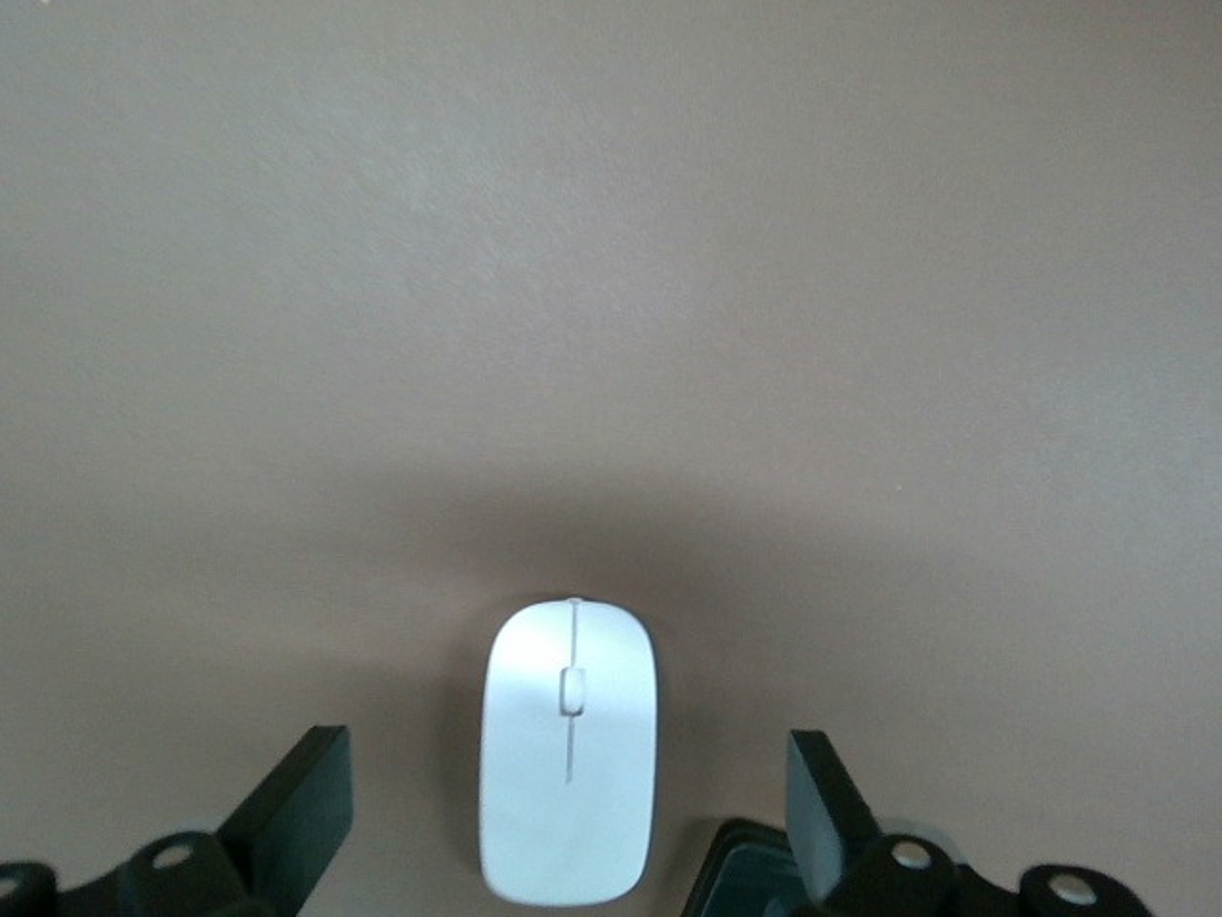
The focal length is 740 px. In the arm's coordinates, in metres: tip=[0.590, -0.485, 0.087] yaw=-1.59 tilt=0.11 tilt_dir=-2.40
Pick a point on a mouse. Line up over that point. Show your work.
Mouse: pixel (569, 688)
Going straight down, the gripper lands at: (566, 607)
Offset right in the picture ≈ -0.001 m
Offset up in the picture ≈ -0.025 m
Picture right, in the arm's axes = (cos(yaw), sin(yaw)) = (cos(-1.59), sin(-1.59)) = (-0.019, -1.000)
Picture up, in the arm's axes = (-sin(yaw), cos(yaw)) = (1.000, -0.019)
Move = offset right × picture right + offset up × picture up = -0.001 × (-0.019, -1.000) + (-0.025) × (1.000, -0.019) = (-0.025, 0.001) m
New position = tip + move = (0.590, -0.485) + (-0.025, 0.001) = (0.565, -0.484) m
Length of the move = √((-0.025)² + 0.001²) = 0.025 m
Lined up already (within 0.02 m)? 0.025 ≥ 0.02, so no
